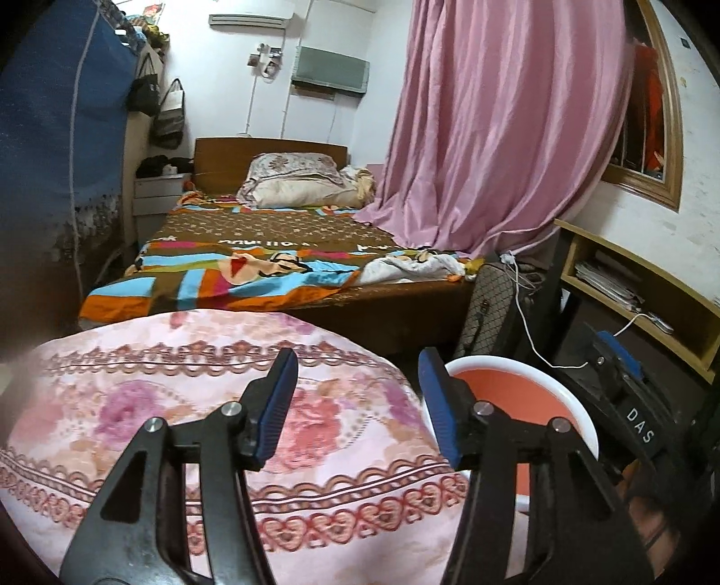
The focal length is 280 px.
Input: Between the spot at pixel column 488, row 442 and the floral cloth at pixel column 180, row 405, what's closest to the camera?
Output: Looks like the spot at pixel column 488, row 442.
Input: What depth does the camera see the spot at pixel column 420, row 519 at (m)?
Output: It's roughly 0.130 metres from the lens.
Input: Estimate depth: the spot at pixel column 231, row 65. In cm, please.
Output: It's about 166.8 centimetres away.
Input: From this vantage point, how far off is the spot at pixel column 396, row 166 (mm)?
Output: About 1510 millimetres.
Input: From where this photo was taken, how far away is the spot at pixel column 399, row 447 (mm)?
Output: That's 195 millimetres.
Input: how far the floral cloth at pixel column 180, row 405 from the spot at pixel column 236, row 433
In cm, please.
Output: 18.4 centimetres or so.
